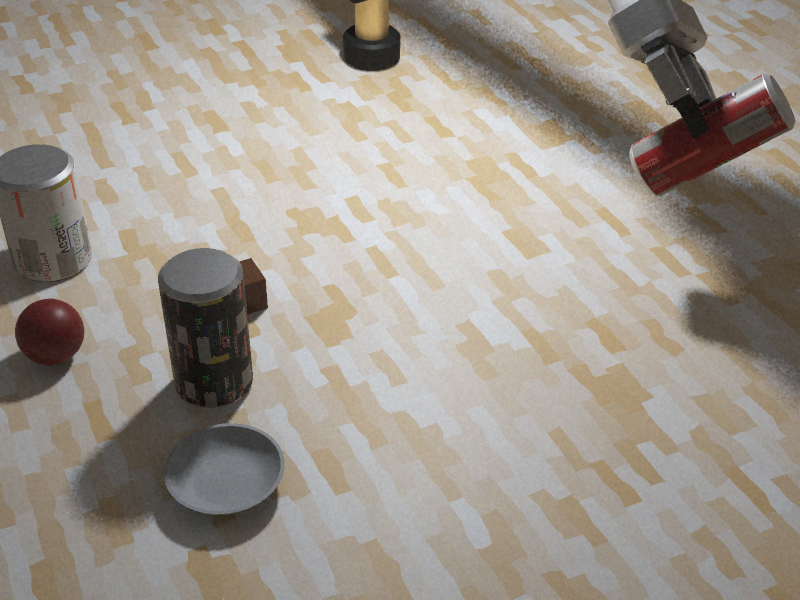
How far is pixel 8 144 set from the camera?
4.051 feet

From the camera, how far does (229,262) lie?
0.882 m

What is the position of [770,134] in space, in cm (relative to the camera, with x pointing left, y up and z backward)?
(-31.1, 13.9, -94.1)

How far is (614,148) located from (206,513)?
65.7cm

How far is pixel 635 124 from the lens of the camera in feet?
4.223

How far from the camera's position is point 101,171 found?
1196mm

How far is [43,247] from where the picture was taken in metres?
1.022

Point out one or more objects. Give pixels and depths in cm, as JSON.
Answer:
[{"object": "bowl", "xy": [224, 468], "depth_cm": 87.3}]

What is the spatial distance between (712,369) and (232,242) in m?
0.470

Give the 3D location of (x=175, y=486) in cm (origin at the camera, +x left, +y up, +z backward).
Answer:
(17.0, -14.1, -84.7)

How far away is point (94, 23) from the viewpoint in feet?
4.796

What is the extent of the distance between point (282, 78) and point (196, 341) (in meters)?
0.567

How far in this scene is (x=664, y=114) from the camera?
4.283 feet

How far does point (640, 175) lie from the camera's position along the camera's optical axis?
982mm

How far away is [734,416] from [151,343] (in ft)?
1.653

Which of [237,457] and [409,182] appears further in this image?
[409,182]

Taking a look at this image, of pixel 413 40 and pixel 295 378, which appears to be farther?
pixel 413 40
